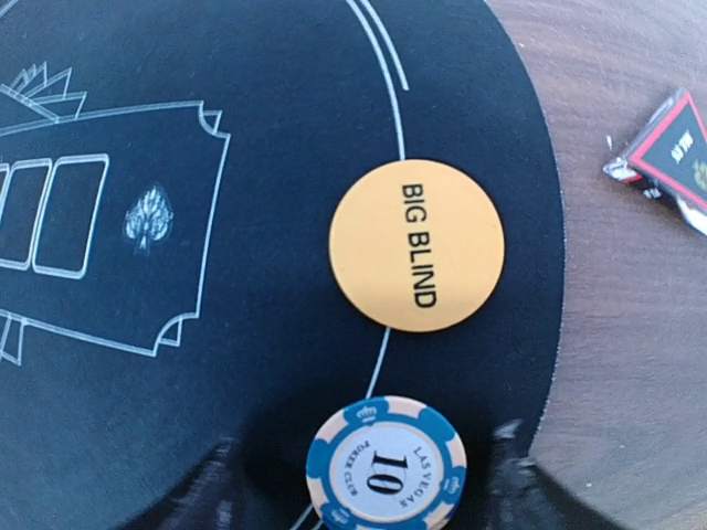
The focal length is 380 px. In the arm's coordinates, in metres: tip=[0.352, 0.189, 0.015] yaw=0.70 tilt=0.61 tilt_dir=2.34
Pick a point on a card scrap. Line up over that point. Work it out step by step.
Card scrap: at (668, 155)
Going straight down, the gripper lands at: (364, 462)
Gap right in the image ≈ 0.111 m
Gap up in the image ≈ 0.090 m
Image right, in the arm's axes = (cos(yaw), sin(yaw)) = (cos(0.70), sin(0.70)) = (0.765, 0.644)
Image up, in the arm's axes = (-sin(yaw), cos(yaw)) = (-0.644, 0.765)
Move = gap right × image right + gap up × image up = 0.111 × (0.765, 0.644) + 0.090 × (-0.644, 0.765) = (0.027, 0.140) m
New position = tip + move = (0.352, 0.189) + (0.027, 0.140) = (0.379, 0.329) m
Length of the move = √(0.027² + 0.140²) = 0.143 m
Lined up before the move (within 0.02 m)? 0.143 ≥ 0.02, so no
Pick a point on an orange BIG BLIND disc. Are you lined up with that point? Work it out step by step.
Orange BIG BLIND disc: at (417, 245)
Going straight down, the gripper lands at: (364, 462)
Gap right in the image ≈ 0.016 m
Gap up in the image ≈ 0.059 m
Image right, in the arm's axes = (cos(yaw), sin(yaw)) = (cos(0.70), sin(0.70)) = (0.765, 0.644)
Image up, in the arm's axes = (-sin(yaw), cos(yaw)) = (-0.644, 0.765)
Move = gap right × image right + gap up × image up = 0.016 × (0.765, 0.644) + 0.059 × (-0.644, 0.765) = (-0.026, 0.055) m
New position = tip + move = (0.352, 0.189) + (-0.026, 0.055) = (0.326, 0.244) m
Length of the move = √((-0.026)² + 0.055²) = 0.061 m
Lined up (within 0.02 m)? 0.061 ≥ 0.02, so no
